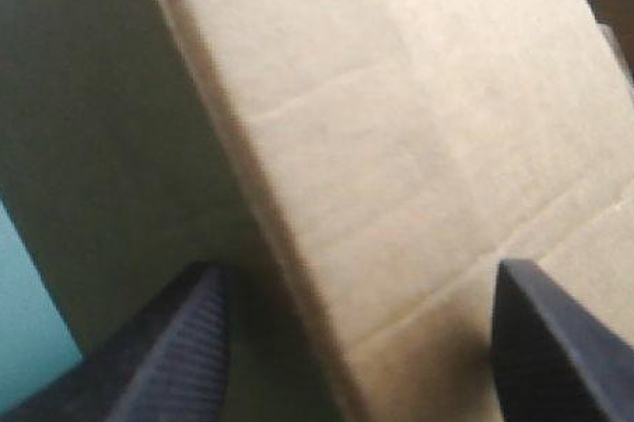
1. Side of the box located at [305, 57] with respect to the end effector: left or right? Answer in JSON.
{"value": "left"}
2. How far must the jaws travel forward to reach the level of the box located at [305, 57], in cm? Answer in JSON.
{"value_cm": 1.7}
